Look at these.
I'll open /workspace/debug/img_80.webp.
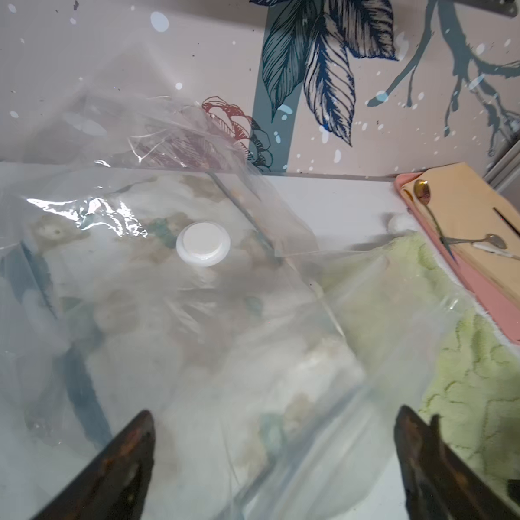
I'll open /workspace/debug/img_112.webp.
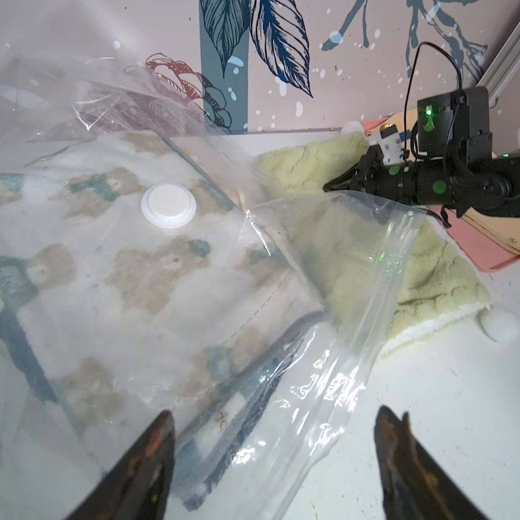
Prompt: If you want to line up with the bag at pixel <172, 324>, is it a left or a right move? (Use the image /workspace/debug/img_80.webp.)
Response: left

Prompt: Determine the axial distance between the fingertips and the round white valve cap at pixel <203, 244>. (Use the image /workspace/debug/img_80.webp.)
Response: 230 millimetres

